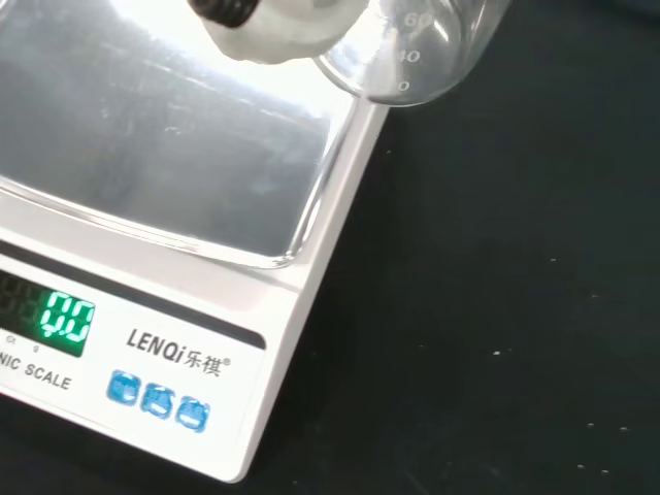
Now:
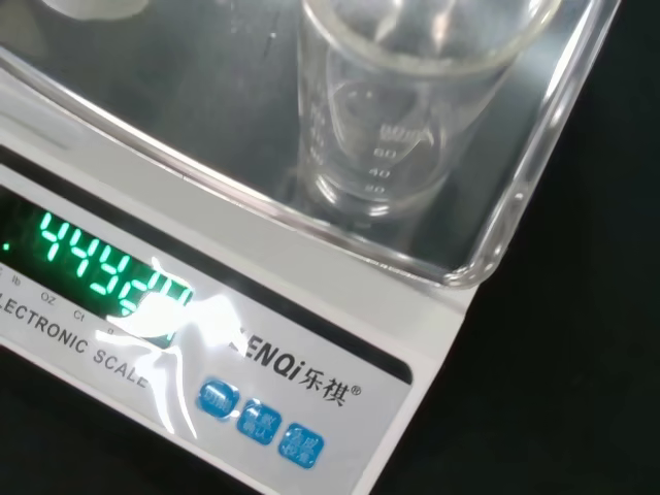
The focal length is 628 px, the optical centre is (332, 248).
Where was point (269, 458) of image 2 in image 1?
[169, 428]
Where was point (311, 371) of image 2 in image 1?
[192, 353]
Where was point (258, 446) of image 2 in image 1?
[159, 420]
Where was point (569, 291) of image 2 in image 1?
[404, 279]
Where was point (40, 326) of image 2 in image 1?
out of view
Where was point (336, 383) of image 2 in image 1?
[211, 358]
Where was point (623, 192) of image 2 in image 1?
[437, 200]
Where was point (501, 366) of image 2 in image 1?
[358, 343]
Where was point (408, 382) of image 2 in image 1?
[263, 348]
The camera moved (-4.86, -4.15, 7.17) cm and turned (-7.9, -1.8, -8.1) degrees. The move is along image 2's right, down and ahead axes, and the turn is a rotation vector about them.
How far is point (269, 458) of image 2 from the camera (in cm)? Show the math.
Same point in image 1: (169, 428)
Lens distortion: small
With the camera's turn undone = (169, 428) rotated by (7.9, 1.8, 8.1) degrees = (177, 314)
Disparity in y = 314 - 458 = -144 px
Pixels from centre = 314 - 248 = 66 px
Depth = (focal length * move down - pixels from centre * move ahead) / disparity = (628 * (-4.15) - 66 * 7.17) / (-144) = (-2606.2 - 473.22) / (-144) = -3079.42 / (-144) = 21.4 cm
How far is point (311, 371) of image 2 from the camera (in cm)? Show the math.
Same point in image 1: (192, 353)
Lens distortion: small
With the camera's turn undone = (192, 353) rotated by (7.9, 1.8, 8.1) degrees = (207, 246)
Disparity in y = 246 - 371 = -125 px
Pixels from centre = 246 - 248 = -2 px
Depth = (focal length * move down - pixels from centre * move ahead) / disparity = (628 * (-4.15) - (-2) * 7.17) / (-125) = (-2606.2 - (-14.34)) / (-125) = -2591.86 / (-125) = 20.7 cm
